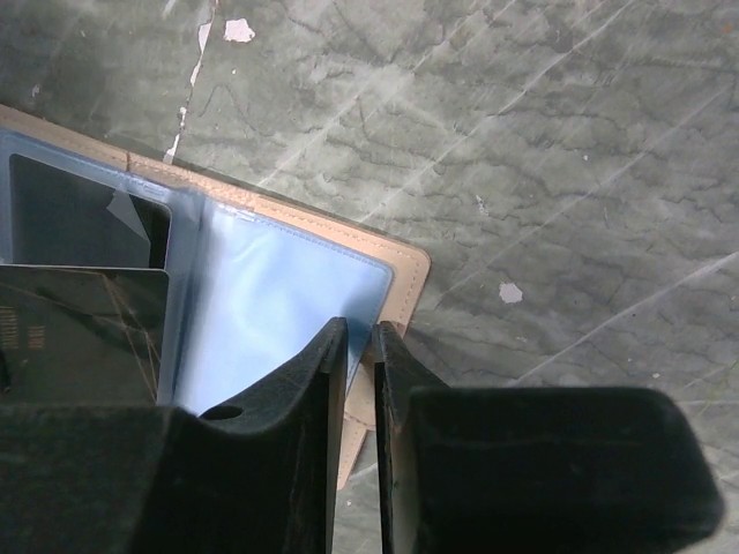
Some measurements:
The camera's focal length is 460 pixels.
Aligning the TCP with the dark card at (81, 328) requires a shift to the left.
